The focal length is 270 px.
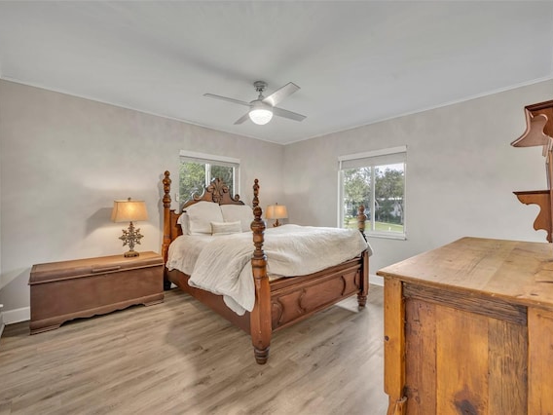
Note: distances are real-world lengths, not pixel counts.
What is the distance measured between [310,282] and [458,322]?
1.71m

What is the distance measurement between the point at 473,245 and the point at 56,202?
422 cm

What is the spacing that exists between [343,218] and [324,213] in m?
0.36

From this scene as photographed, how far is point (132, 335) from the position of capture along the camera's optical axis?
8.59 ft

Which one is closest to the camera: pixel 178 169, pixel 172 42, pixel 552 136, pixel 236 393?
pixel 552 136

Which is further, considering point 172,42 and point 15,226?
point 15,226

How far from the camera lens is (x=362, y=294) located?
3309mm

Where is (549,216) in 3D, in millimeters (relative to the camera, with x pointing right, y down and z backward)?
(1454, 49, -1410)

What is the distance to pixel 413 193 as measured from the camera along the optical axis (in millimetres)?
3804

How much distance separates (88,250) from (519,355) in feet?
13.2

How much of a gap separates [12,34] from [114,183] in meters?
1.79

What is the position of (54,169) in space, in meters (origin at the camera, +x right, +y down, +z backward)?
(-2.62, -0.44, -3.14)

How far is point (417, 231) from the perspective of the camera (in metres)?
3.76

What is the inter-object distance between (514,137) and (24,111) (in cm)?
550

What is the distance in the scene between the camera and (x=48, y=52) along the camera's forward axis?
236cm

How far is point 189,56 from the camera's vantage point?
7.85 feet

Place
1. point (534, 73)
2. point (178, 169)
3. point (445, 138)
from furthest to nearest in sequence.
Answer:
point (178, 169) → point (445, 138) → point (534, 73)

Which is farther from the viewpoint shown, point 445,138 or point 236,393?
point 445,138

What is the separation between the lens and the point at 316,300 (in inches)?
109

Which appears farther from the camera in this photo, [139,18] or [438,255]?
[139,18]

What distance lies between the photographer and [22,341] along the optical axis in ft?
8.18

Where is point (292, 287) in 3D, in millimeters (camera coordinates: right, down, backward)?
(151, 758, -2507)

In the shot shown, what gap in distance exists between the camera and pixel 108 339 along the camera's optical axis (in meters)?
2.55
